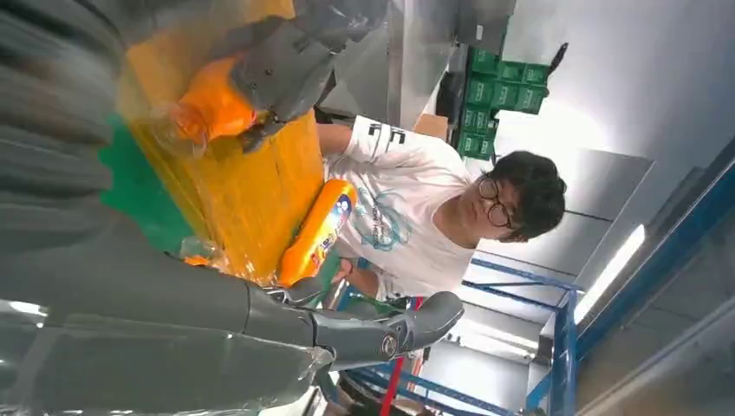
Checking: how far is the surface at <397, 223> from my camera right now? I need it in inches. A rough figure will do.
Around 37 in
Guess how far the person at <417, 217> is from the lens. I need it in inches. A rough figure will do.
Around 36 in
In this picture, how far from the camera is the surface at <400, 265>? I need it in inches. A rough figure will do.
Around 39 in
